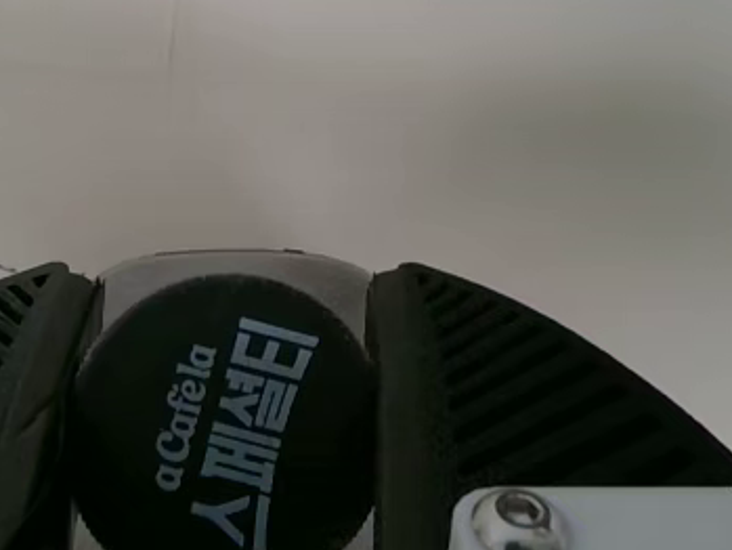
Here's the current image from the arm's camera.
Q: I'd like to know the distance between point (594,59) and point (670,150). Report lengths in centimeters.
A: About 4.5 cm.
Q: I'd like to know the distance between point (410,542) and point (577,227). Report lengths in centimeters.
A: About 24.5 cm.
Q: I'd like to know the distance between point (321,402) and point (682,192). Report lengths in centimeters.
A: About 25.5 cm.
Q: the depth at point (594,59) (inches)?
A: Depth: 12.5 in.
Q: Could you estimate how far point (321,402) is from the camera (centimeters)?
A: The depth is 10.0 cm.
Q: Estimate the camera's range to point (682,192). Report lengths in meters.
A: Point (682,192) sits about 0.318 m away.
